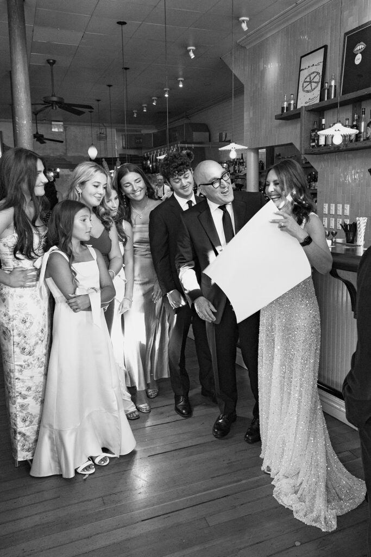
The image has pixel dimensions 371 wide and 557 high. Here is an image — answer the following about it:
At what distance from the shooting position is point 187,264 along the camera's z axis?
9.64 feet

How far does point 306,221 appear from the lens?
2305 mm

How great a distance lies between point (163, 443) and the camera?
301 centimetres

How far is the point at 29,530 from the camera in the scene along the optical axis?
87.1 inches

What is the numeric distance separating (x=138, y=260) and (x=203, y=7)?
14.2 ft

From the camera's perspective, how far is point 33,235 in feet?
8.52

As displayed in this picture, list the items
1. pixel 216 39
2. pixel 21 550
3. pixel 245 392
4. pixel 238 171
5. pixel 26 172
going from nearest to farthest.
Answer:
pixel 21 550 < pixel 26 172 < pixel 245 392 < pixel 216 39 < pixel 238 171

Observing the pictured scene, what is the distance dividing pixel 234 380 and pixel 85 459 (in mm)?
1026

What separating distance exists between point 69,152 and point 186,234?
49.2 feet

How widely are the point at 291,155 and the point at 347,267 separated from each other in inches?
306

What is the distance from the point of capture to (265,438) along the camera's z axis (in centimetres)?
266

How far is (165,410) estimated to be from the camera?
3.53 metres

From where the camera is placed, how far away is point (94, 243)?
304 cm

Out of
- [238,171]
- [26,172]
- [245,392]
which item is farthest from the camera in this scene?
[238,171]

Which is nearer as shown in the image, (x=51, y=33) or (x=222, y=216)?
(x=222, y=216)

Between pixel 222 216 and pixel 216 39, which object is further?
pixel 216 39

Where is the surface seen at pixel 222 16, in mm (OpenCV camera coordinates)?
(529, -3693, 6441)

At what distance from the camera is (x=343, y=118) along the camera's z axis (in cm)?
578

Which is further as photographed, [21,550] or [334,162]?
[334,162]

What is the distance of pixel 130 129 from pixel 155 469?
15.9 meters

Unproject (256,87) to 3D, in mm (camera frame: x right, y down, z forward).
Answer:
(1173, -3172, 7578)

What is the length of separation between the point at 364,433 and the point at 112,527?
1.48 meters

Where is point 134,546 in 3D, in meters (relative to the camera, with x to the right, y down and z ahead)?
(-0.23, 1.22, 2.08)
